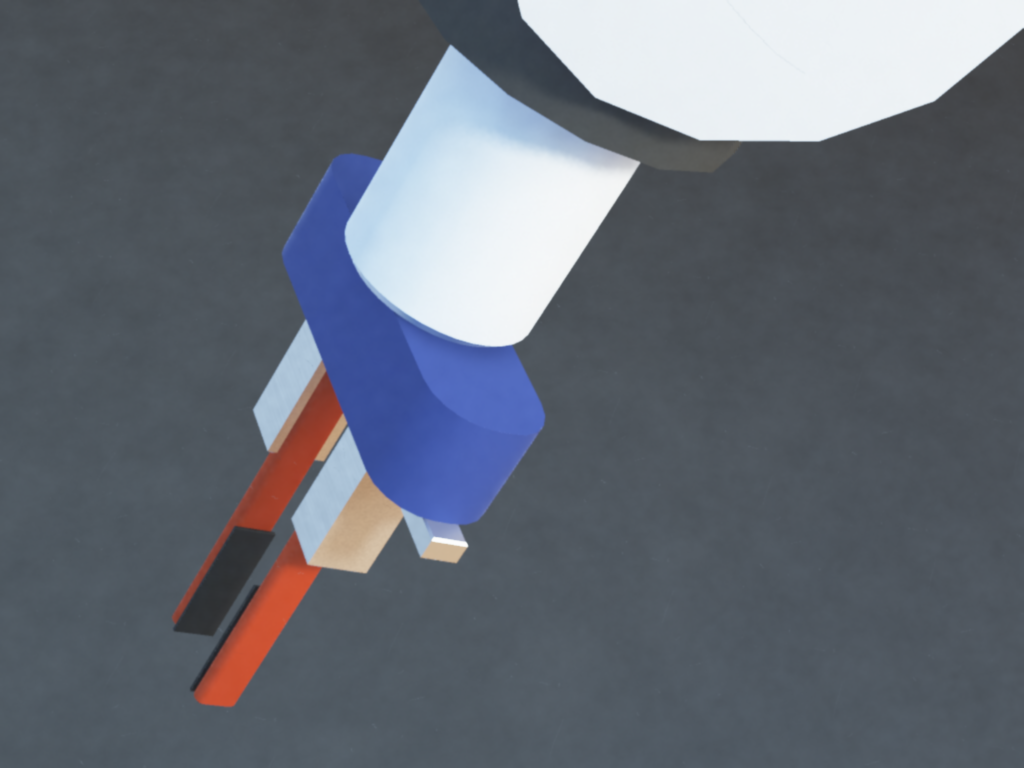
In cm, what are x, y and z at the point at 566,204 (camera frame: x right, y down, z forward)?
(1.1, -3.7, 42.2)

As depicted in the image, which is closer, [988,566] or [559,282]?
[559,282]

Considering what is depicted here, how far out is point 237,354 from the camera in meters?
2.04

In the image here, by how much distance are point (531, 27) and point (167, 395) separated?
1665 millimetres

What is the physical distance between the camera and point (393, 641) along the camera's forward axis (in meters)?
1.79

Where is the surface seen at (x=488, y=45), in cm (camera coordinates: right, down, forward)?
(-0.4, -6.4, 39.3)

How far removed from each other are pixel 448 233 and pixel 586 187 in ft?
0.10

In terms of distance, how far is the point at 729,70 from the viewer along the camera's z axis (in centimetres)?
37.8

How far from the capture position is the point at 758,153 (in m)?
2.27

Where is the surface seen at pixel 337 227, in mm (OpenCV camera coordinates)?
(-39, -35, 466)

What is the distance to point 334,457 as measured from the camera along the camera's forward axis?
46.3 centimetres

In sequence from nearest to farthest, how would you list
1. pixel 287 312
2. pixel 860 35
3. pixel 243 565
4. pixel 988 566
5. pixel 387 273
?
pixel 860 35, pixel 387 273, pixel 243 565, pixel 988 566, pixel 287 312

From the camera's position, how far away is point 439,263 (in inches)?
16.85

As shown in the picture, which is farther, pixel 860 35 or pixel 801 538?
pixel 801 538

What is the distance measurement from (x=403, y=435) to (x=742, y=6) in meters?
0.12

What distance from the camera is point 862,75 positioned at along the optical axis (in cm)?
38.0

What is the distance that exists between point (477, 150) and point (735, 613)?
1441mm

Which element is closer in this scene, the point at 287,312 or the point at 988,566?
the point at 988,566

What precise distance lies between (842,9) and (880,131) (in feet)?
6.48

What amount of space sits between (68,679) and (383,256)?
140.1 centimetres

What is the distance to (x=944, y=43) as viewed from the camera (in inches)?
14.76

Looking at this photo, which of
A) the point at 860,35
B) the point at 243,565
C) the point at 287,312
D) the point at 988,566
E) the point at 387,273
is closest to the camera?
the point at 860,35

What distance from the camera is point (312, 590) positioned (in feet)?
6.01
